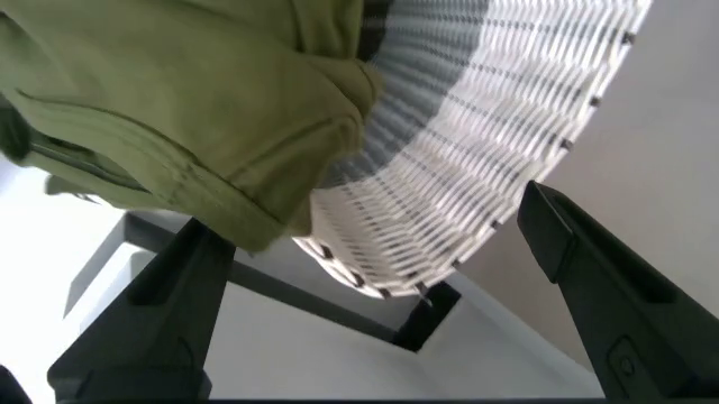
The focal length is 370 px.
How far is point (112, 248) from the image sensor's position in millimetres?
557

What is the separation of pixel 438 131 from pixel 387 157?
0.060 meters

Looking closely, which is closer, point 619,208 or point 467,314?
point 619,208

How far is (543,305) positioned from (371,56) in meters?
0.542

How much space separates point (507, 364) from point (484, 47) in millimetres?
630

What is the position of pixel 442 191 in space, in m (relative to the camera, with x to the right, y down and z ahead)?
(0.077, -0.009, 0.331)

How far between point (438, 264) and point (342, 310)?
2.120 feet

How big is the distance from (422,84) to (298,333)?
0.476 m

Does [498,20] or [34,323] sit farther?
[34,323]

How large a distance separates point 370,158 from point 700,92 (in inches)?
26.65

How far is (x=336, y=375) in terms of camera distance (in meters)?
0.636

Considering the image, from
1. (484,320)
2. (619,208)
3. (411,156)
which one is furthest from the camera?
(484,320)

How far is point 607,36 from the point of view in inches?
10.31

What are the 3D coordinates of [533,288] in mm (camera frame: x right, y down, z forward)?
(336, 168, 692)

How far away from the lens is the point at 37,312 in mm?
573

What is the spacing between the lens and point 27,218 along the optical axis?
1.694 feet

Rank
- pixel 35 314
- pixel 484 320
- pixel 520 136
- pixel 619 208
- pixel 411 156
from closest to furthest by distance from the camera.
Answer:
pixel 520 136 < pixel 411 156 < pixel 35 314 < pixel 619 208 < pixel 484 320

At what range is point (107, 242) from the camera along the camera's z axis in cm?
57.2

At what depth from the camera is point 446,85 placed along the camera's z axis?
37.5 centimetres

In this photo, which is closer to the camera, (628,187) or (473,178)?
(473,178)

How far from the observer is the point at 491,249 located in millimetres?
762

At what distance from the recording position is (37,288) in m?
0.559

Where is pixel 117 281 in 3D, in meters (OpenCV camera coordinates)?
(-0.321, 0.107, 0.481)
